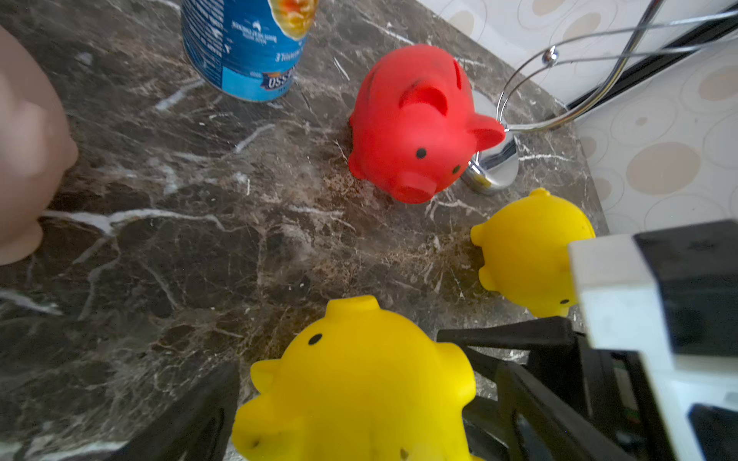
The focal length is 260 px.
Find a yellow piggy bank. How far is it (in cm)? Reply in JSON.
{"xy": [524, 239], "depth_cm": 24.9}
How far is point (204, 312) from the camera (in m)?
0.162
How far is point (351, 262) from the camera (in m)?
0.222
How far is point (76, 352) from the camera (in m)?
0.131
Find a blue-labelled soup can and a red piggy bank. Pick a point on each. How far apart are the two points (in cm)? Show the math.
Blue-labelled soup can: pixel (244, 39), depth ≈ 16.4 cm
Red piggy bank: pixel (421, 131), depth ≈ 17.7 cm
Offset in the image plane ≈ 12.6 cm
Depth offset = 17.7 - 16.4 = 1.3 cm
Total distance = √(offset in the image plane² + depth offset²) = √(12.6² + 1.3²) = 12.7 cm
